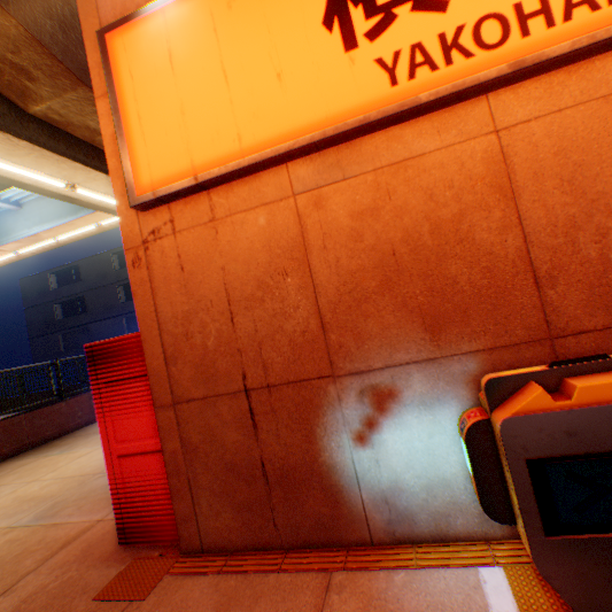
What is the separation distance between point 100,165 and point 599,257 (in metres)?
9.52

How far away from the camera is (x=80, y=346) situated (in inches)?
1338

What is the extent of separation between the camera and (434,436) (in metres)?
2.77

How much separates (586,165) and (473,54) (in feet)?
3.47

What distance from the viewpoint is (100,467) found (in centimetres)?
647

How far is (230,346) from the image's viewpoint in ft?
10.3

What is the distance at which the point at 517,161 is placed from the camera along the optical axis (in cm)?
258

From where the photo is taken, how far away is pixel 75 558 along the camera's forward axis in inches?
142

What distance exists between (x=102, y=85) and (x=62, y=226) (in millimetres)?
14100

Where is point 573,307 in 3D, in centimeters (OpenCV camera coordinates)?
(179, 0, 253)

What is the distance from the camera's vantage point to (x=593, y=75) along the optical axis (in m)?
2.46

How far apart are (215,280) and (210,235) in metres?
0.40

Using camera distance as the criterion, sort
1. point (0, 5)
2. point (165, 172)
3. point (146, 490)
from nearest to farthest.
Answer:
1. point (165, 172)
2. point (146, 490)
3. point (0, 5)

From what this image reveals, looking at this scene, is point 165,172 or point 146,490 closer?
point 165,172

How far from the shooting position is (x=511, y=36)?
2391 millimetres

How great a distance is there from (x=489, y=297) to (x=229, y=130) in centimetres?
236

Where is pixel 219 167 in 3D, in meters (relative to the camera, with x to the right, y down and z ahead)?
(-0.70, -1.13, 2.91)

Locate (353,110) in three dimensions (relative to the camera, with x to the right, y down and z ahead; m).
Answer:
(0.34, -1.43, 2.65)

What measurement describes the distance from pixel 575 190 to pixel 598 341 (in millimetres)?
1018

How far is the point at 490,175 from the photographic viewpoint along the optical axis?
8.61ft

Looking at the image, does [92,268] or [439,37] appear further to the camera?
[92,268]

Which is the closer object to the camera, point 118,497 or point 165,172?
point 165,172

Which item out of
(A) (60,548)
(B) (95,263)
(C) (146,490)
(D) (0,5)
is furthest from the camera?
(B) (95,263)
